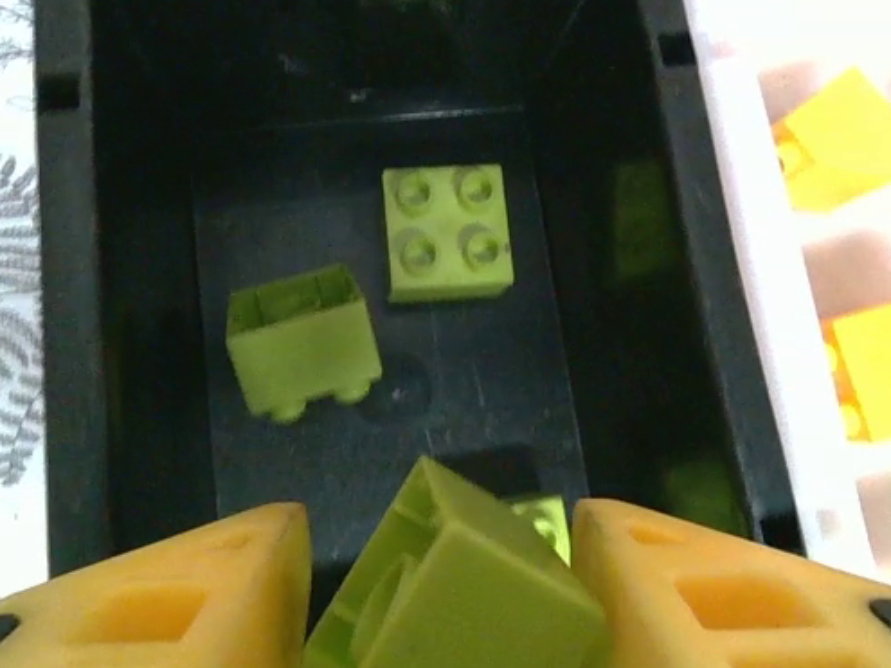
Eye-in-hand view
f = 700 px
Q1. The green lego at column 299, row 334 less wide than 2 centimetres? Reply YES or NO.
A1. NO

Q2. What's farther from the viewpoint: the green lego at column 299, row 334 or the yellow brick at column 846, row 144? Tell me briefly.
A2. I'd go with the yellow brick.

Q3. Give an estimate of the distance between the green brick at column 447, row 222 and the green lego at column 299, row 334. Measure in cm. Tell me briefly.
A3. Best guess: 4.9 centimetres.

